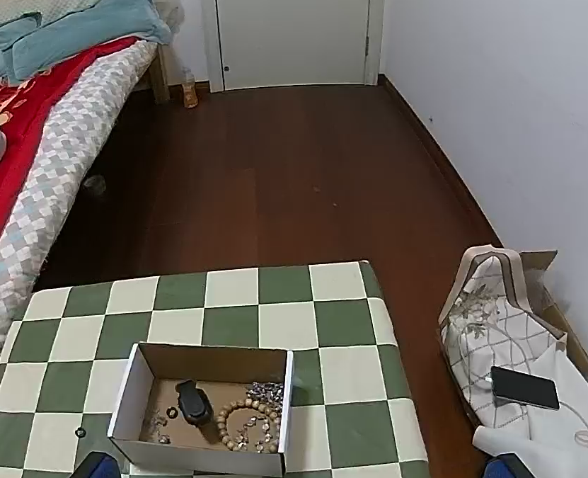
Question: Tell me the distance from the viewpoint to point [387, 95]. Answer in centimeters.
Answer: 231.4 cm.

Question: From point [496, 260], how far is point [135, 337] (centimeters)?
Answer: 70.6 cm.

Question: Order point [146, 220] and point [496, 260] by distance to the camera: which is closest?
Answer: Point [496, 260].

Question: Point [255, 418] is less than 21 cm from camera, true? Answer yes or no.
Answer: No.

